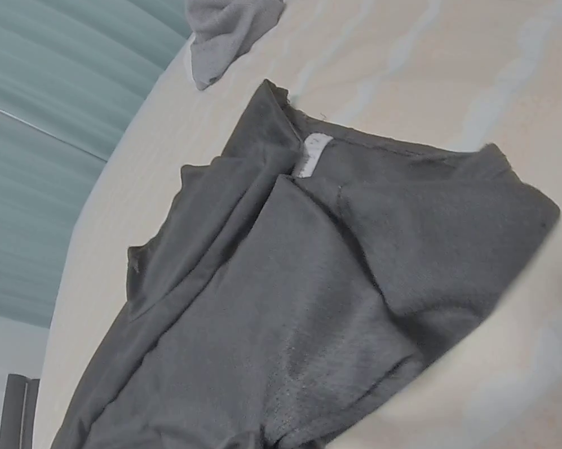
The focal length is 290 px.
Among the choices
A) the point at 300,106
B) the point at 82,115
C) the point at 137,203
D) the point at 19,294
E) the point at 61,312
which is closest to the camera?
the point at 300,106

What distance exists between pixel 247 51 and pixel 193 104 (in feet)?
0.395

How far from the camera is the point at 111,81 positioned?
1.268m

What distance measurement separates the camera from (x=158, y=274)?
0.233 metres

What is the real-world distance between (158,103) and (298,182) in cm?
73.9

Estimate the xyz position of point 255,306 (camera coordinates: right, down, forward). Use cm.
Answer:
(-1.2, 3.9, 13.6)

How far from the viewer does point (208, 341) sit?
0.493 feet

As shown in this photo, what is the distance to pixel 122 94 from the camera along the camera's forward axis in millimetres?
1322

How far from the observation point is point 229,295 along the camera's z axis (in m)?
0.155

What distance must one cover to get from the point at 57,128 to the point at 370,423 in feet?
5.759

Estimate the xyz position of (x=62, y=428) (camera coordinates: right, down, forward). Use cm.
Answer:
(-31.6, 27.8, 28.3)

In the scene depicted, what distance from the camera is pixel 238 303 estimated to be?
14.7 centimetres

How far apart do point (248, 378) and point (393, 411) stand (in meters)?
0.063

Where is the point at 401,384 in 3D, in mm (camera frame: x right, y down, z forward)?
(41, 51, 83)

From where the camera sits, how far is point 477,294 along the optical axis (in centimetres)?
7.7

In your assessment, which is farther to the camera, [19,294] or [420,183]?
[19,294]

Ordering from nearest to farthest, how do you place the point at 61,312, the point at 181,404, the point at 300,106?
the point at 181,404, the point at 300,106, the point at 61,312

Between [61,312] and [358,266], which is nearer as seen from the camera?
[358,266]

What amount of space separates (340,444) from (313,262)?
0.072 m

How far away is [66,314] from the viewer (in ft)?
1.933

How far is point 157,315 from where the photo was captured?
0.675ft

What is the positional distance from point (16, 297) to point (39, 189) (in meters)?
0.964

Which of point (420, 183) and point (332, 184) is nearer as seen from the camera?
point (420, 183)
